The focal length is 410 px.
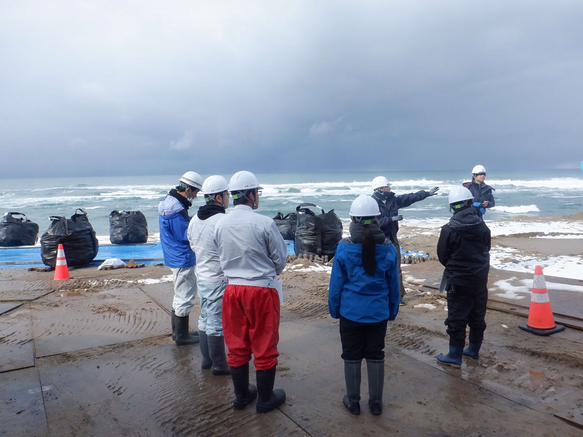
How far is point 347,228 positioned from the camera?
14555mm

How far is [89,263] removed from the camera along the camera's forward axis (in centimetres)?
860

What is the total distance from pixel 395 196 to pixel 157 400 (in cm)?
372

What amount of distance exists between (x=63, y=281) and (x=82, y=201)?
1302 inches

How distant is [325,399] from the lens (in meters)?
2.96

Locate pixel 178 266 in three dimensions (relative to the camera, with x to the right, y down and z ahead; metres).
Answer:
(-1.09, 0.46, 3.95)

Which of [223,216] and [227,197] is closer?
[223,216]

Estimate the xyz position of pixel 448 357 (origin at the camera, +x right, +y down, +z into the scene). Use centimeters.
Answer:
(135, 119, 352)

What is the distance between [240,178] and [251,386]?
158cm

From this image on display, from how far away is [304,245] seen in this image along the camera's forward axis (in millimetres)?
8586

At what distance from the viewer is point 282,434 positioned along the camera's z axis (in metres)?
2.56

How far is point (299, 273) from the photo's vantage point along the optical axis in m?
7.23

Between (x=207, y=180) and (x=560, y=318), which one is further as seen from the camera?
(x=560, y=318)

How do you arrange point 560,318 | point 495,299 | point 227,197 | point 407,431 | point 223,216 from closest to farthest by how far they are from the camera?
point 407,431
point 223,216
point 227,197
point 560,318
point 495,299

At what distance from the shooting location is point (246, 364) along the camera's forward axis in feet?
9.39

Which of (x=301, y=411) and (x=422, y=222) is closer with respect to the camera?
(x=301, y=411)

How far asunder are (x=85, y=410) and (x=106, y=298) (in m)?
3.20

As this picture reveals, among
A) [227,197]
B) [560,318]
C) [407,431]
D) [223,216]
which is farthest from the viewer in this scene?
[560,318]

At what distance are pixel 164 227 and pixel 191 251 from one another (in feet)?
1.14

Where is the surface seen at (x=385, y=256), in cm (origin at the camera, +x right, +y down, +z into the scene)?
(64, 26, 276)

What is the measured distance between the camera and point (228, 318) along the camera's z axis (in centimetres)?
283

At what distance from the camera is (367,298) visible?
274cm

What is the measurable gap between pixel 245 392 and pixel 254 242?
1069 millimetres
